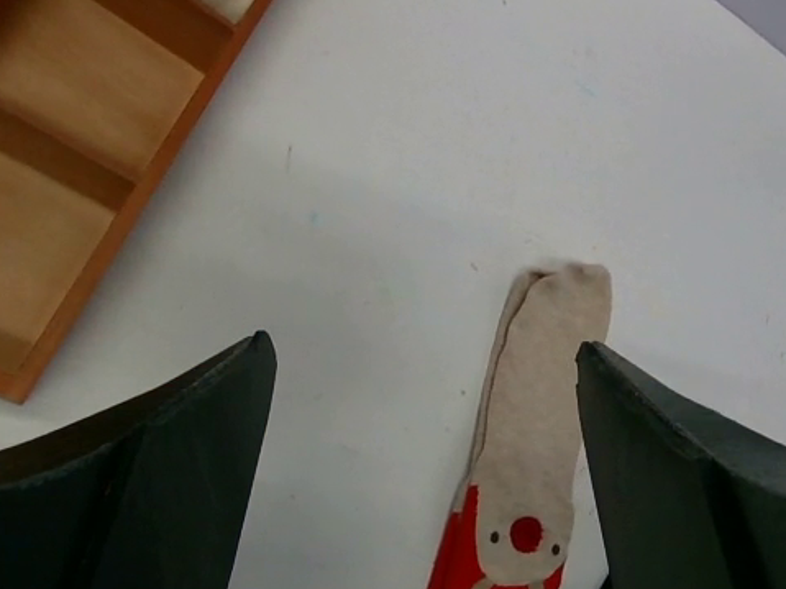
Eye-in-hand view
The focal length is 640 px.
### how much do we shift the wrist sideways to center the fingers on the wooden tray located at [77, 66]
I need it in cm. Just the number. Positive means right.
-16.1

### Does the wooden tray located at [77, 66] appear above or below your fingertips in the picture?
above

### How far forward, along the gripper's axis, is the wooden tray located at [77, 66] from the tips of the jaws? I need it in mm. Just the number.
168

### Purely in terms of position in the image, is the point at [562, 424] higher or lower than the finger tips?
lower

